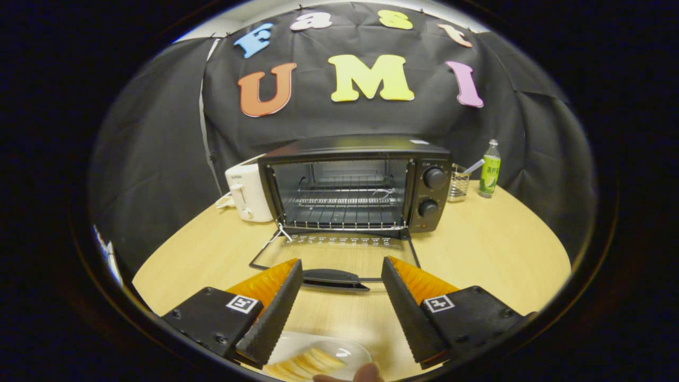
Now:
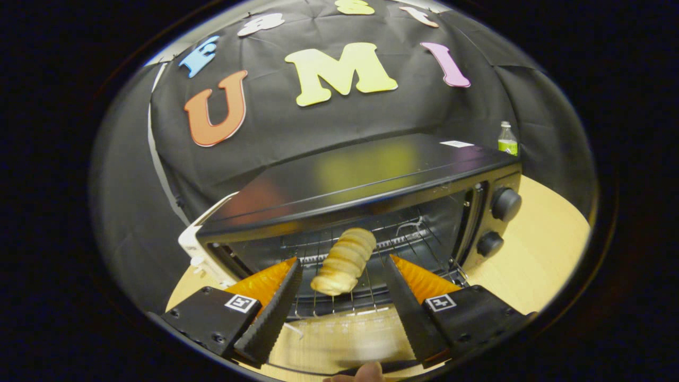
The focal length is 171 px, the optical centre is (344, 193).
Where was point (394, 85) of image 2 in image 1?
[412, 96]
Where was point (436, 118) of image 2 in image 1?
[441, 129]
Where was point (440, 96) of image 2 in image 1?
[450, 112]
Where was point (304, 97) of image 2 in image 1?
[337, 94]
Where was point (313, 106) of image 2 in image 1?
[343, 103]
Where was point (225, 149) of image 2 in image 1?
[266, 121]
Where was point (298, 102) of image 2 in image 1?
[332, 97]
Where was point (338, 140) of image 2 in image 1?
[356, 132]
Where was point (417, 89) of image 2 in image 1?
[431, 103]
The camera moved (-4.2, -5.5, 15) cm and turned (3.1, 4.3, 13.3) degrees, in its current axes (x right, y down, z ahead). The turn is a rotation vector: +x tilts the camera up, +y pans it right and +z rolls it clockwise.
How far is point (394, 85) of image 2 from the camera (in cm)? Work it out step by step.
Match in image 1: (412, 96)
Lens distortion: too large to triangulate
Depth ≈ 44.2 cm
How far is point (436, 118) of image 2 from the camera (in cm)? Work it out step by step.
Match in image 1: (441, 129)
Lens distortion: too large to triangulate
Depth ≈ 48.1 cm
